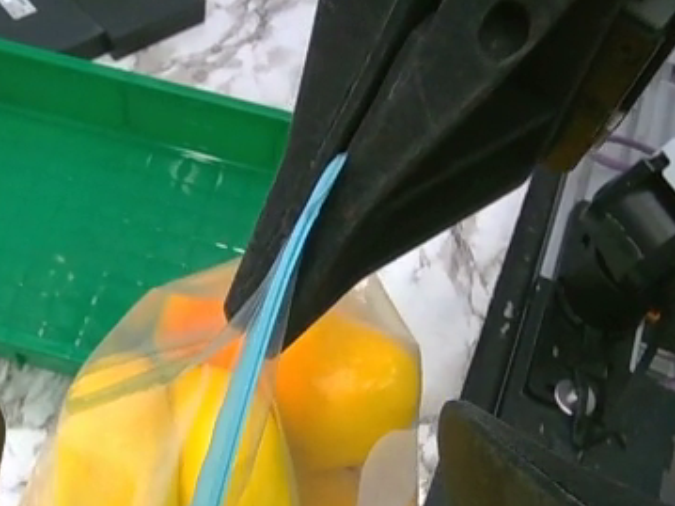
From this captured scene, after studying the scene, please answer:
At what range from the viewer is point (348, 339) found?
23.1 centimetres

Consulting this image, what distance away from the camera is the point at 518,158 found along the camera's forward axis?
0.18 metres

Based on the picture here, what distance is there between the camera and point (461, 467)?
134 millimetres

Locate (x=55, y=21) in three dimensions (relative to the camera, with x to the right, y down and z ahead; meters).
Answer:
(-0.247, -0.203, 0.641)

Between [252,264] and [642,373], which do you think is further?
[642,373]

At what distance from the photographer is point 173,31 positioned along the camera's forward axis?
2.267 ft

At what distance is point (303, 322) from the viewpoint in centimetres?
16.1

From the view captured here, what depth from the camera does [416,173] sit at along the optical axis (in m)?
0.15

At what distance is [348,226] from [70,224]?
46.0 cm

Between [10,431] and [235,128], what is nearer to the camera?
[10,431]

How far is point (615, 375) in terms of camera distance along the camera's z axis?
1.892ft

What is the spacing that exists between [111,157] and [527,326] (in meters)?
0.36

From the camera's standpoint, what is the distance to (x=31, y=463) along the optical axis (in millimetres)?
451

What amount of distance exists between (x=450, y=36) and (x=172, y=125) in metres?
0.50

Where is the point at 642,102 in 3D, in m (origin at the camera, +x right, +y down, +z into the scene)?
(0.291, -0.143, 0.763)

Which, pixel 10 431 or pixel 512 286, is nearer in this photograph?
pixel 10 431

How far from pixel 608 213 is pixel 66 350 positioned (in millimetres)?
361
